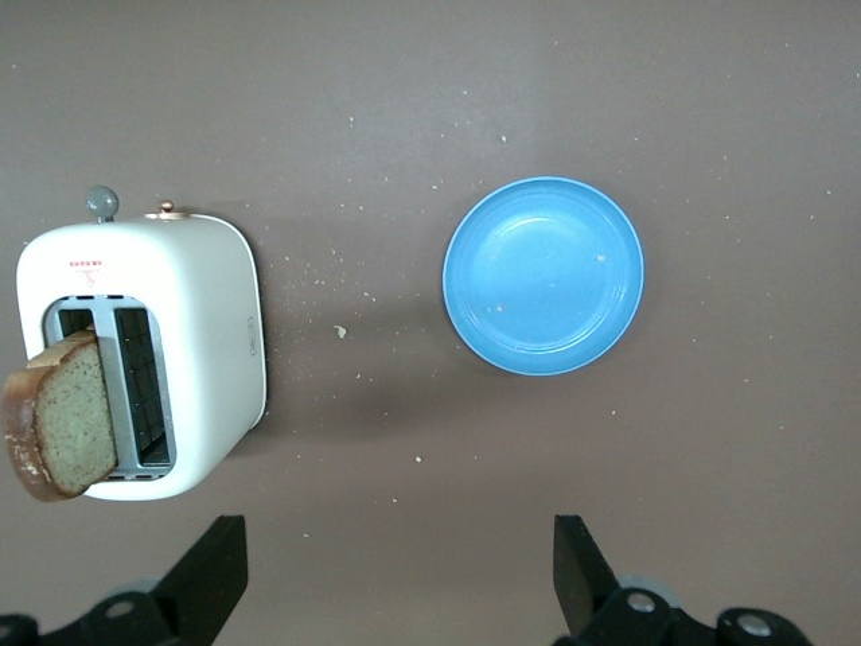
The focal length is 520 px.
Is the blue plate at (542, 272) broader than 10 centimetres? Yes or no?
yes
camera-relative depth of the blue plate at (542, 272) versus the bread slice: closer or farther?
farther
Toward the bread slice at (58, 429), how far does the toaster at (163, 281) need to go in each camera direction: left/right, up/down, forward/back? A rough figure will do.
left by 6 centimetres / down by 10 centimetres / back by 3 centimetres
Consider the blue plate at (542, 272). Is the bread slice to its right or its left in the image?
left
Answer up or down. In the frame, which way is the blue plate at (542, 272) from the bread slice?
up
